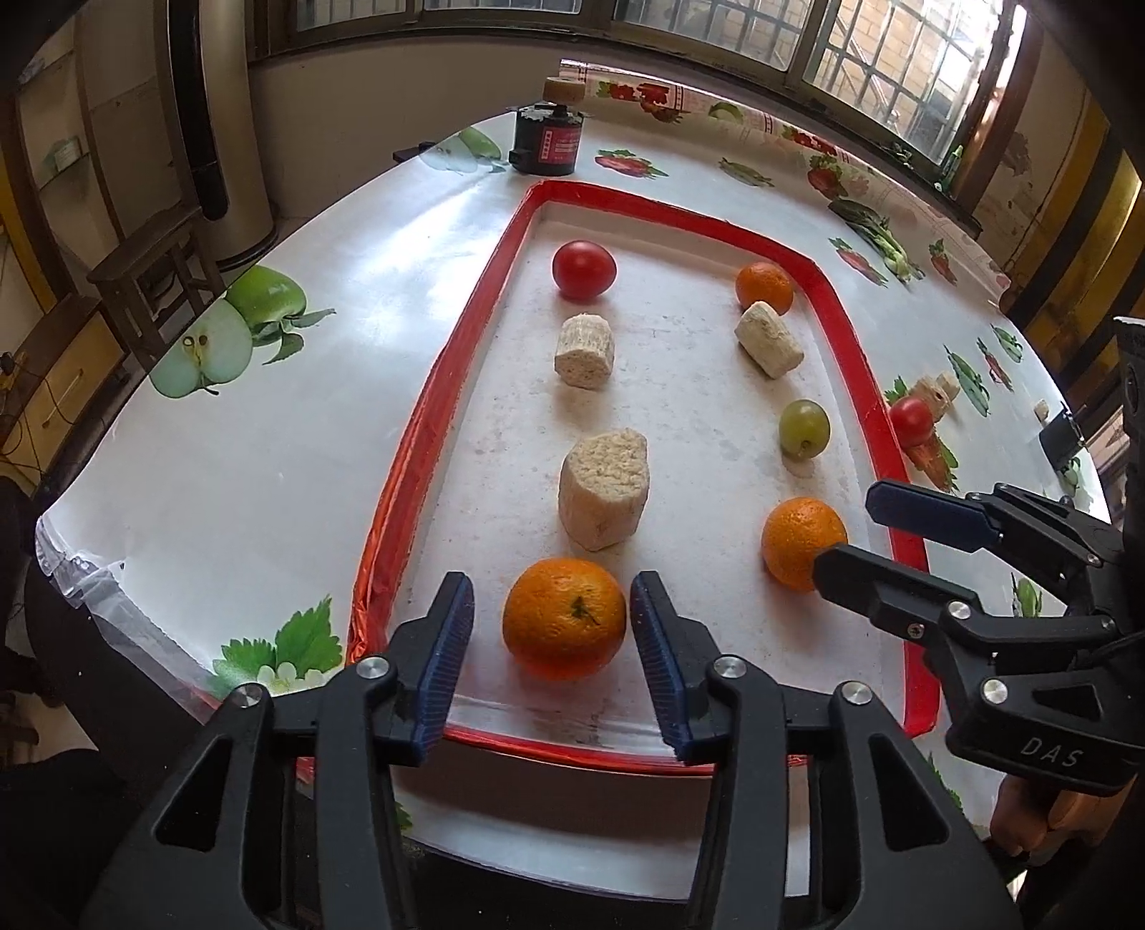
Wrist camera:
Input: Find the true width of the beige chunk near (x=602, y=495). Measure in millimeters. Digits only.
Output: 28
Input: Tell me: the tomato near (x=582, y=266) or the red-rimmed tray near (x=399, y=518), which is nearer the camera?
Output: red-rimmed tray
